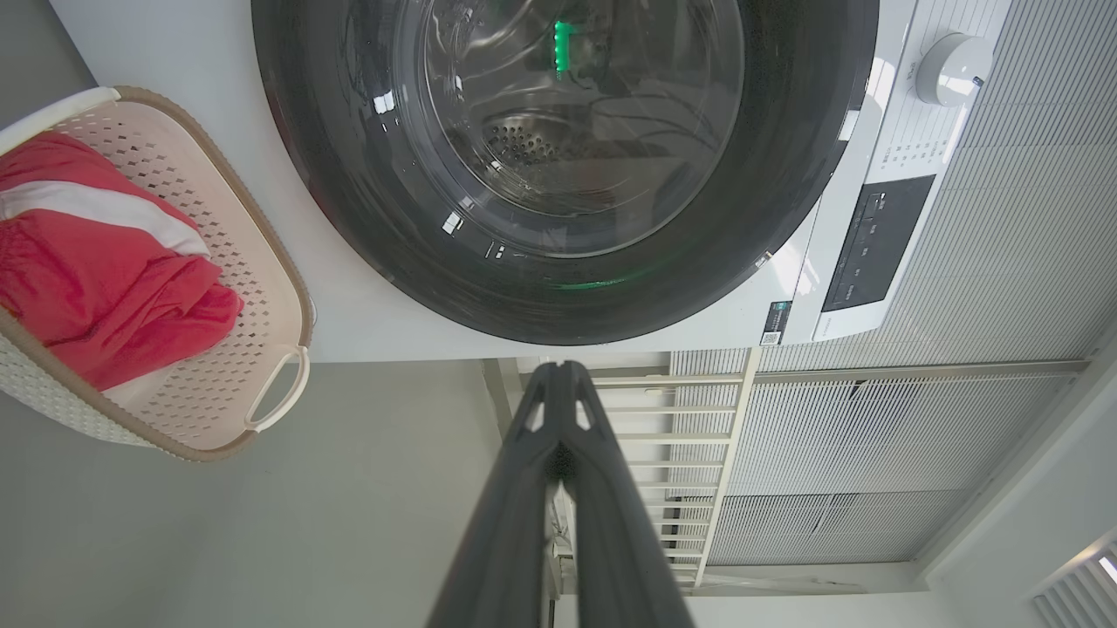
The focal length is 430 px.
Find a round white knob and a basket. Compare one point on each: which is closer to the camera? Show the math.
Round white knob: at (955, 64), depth ~ 34.1 cm
Basket: at (180, 411), depth ~ 40.1 cm
Comparison: 34.1 < 40.1
Closer to the camera: round white knob
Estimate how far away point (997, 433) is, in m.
1.66
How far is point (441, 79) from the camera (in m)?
0.40
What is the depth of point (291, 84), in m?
0.34
